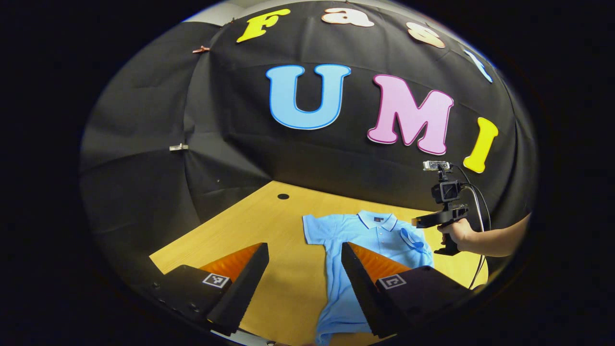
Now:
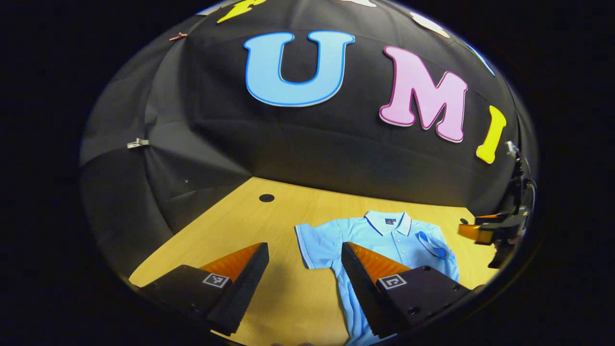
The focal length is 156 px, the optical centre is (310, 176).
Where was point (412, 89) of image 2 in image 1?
[395, 113]
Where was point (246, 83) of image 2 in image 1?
[270, 109]
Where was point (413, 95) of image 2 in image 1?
[396, 118]
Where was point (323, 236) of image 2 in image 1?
[321, 224]
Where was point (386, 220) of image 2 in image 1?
[375, 218]
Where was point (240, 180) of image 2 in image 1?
[263, 182]
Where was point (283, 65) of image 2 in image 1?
[297, 96]
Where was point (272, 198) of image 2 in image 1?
[287, 196]
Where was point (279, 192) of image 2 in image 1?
[293, 193]
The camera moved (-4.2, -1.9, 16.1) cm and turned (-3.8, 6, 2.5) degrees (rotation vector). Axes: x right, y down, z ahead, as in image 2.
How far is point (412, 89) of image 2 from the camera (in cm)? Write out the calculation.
Match in image 1: (395, 113)
Lens distortion: too large to triangulate
Depth: about 29.8 cm
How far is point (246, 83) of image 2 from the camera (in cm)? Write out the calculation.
Match in image 1: (270, 109)
Lens distortion: too large to triangulate
Depth: about 35.4 cm
